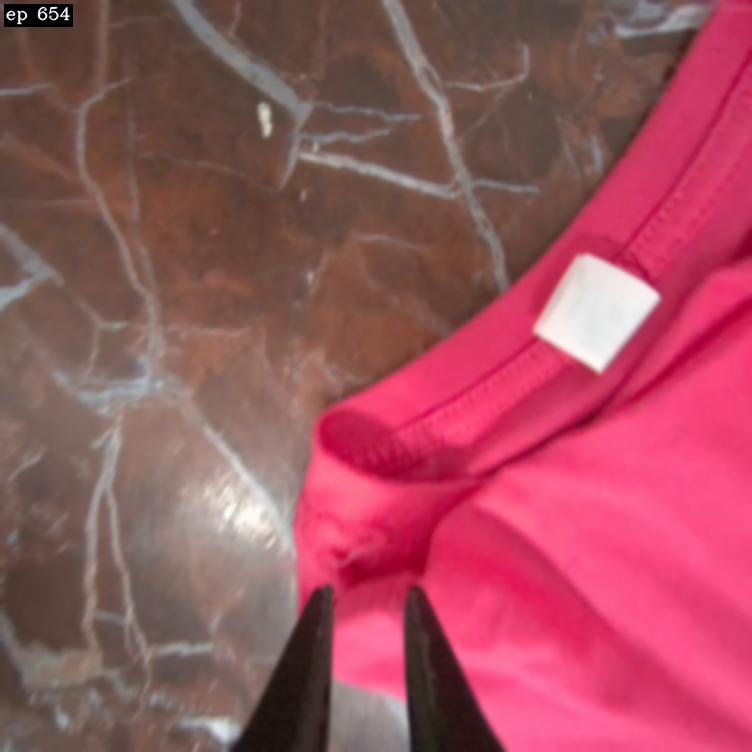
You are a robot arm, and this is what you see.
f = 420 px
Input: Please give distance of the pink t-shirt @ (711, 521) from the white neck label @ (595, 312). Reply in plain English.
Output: I'd say 0.07 metres.
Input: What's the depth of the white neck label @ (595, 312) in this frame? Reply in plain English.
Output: About 0.12 metres.
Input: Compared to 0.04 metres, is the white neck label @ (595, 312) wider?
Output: No
